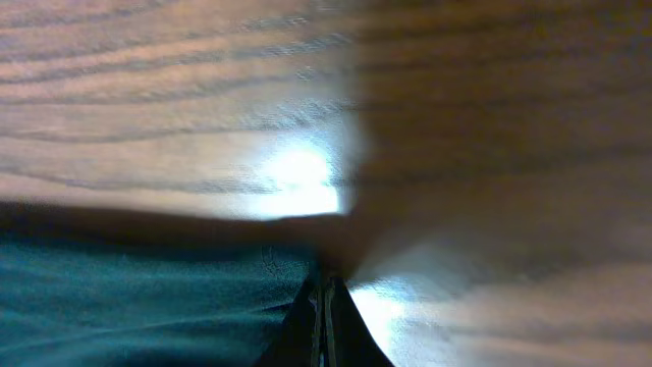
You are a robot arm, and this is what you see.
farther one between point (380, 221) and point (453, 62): point (380, 221)
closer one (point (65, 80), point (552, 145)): point (552, 145)
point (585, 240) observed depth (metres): 0.073
